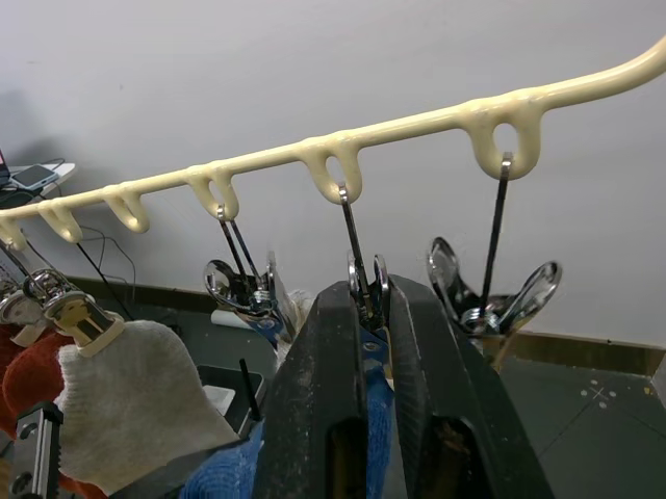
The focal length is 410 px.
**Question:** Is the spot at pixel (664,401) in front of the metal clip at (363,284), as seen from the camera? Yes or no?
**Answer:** no

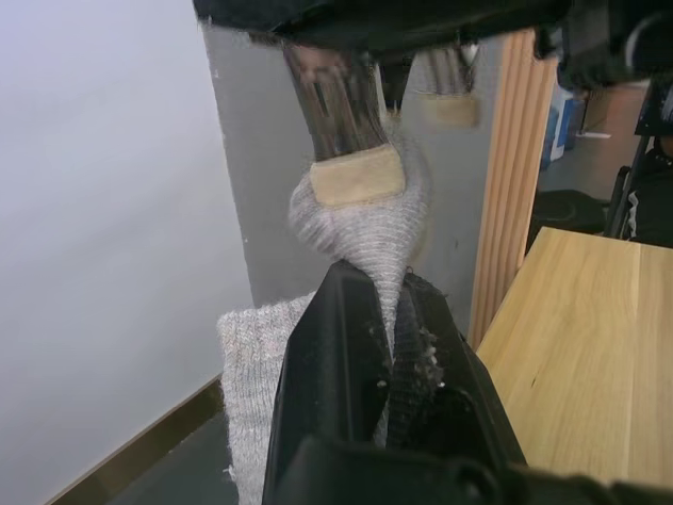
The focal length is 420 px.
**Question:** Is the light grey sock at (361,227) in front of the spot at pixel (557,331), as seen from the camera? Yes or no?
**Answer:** yes

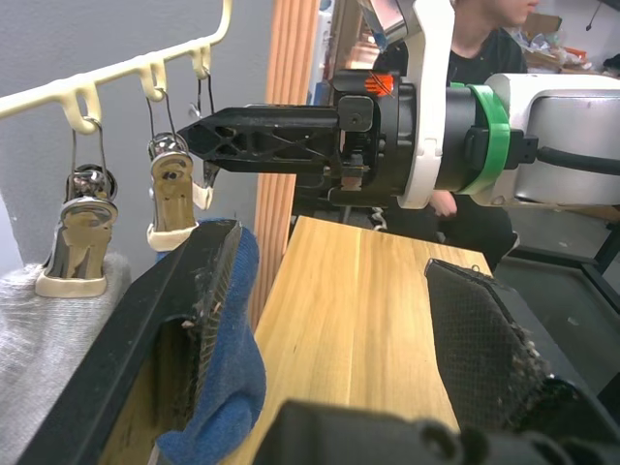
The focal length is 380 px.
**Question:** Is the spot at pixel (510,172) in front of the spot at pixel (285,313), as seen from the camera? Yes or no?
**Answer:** yes

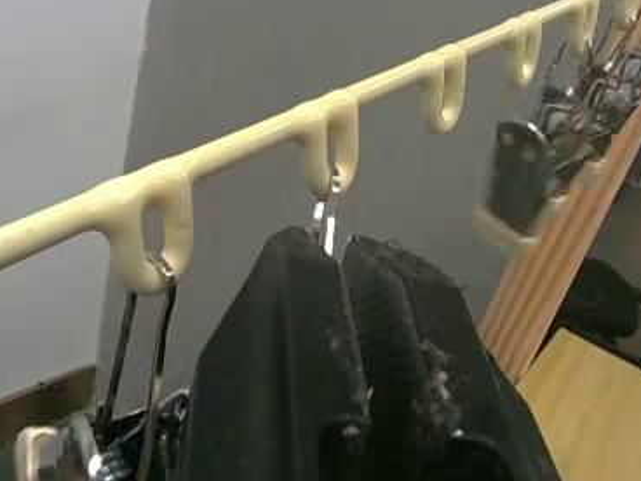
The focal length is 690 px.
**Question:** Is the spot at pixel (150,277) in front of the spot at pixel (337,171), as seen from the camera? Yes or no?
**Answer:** yes

